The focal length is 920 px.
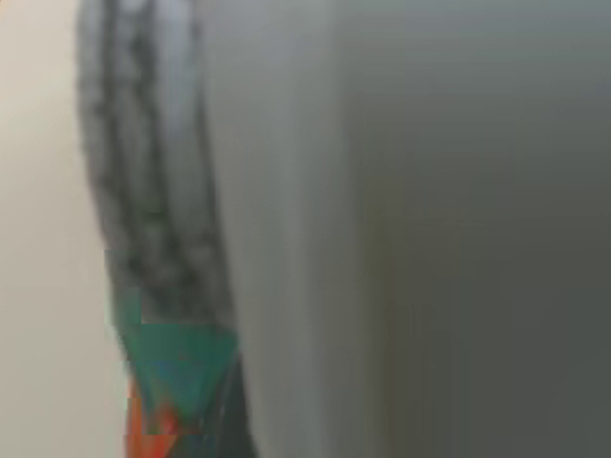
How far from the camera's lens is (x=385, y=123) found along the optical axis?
5.2cm

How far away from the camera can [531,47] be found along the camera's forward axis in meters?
0.052

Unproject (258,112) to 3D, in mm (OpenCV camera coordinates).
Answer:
(-3, -7, 53)

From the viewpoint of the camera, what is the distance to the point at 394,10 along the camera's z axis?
0.051 metres

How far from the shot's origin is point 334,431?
0.056m

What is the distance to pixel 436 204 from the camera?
0.053 meters

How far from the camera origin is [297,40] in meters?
0.051

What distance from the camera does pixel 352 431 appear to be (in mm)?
56

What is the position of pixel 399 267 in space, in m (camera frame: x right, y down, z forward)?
(0.006, 0.002, 0.054)

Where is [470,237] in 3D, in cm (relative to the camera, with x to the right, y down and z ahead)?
(1.0, 0.0, 5.4)

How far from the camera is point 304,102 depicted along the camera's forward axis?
0.052 metres

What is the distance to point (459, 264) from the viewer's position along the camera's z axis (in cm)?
5.4
